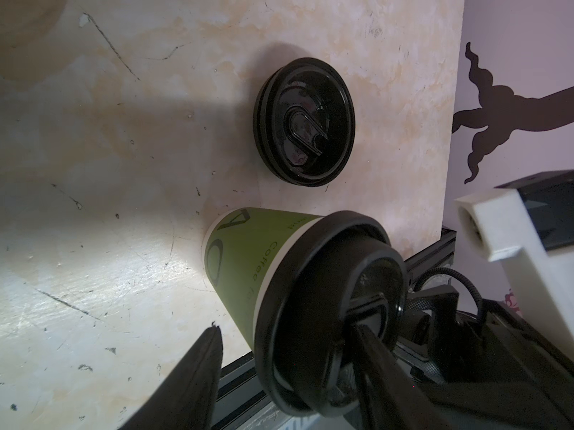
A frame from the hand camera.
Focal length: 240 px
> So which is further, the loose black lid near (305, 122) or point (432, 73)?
Point (432, 73).
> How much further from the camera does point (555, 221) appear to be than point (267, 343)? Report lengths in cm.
2.5 cm.
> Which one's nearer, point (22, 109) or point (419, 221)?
Point (22, 109).
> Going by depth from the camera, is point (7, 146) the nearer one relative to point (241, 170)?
Yes.
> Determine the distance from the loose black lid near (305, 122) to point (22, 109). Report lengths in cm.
17.1 cm.
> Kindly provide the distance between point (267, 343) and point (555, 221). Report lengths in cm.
13.9 cm.
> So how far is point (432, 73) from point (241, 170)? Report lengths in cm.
36.1 cm.
